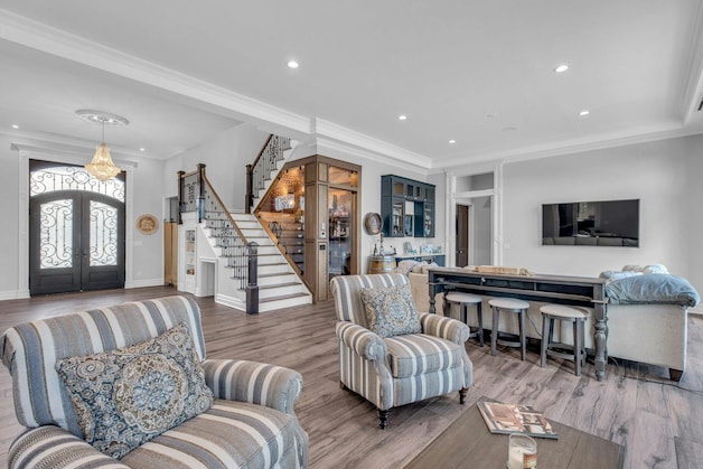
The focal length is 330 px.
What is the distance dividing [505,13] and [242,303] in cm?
524

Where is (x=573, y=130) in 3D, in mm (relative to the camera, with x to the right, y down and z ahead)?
(3823, -1792, 5772)

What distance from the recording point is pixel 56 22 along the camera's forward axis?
2888 mm

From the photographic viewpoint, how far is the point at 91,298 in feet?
22.4

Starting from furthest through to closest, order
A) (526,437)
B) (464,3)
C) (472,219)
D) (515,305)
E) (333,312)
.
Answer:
1. (472,219)
2. (333,312)
3. (515,305)
4. (464,3)
5. (526,437)

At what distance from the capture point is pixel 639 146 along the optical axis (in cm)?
574

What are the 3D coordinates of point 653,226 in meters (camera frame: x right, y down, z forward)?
(5.00, -0.13, 5.56)

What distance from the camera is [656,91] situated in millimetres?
4241

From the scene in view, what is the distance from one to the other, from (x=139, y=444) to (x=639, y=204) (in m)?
7.31

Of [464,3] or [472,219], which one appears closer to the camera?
[464,3]

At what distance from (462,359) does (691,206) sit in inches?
215

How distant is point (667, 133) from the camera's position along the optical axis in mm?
5386

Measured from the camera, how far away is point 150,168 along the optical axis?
8750 mm

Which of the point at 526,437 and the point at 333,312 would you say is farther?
the point at 333,312

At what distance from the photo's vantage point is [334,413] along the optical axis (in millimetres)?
2440

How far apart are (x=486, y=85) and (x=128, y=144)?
305 inches

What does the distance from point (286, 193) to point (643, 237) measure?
7.14 metres

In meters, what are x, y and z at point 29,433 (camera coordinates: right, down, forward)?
(-1.16, 0.72, 1.19)

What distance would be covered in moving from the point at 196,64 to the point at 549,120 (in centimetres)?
509

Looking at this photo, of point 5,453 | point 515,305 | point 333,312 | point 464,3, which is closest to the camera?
point 5,453

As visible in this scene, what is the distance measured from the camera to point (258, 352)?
3664 mm

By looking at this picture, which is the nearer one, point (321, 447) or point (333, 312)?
point (321, 447)

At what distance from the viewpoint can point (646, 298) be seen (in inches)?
119
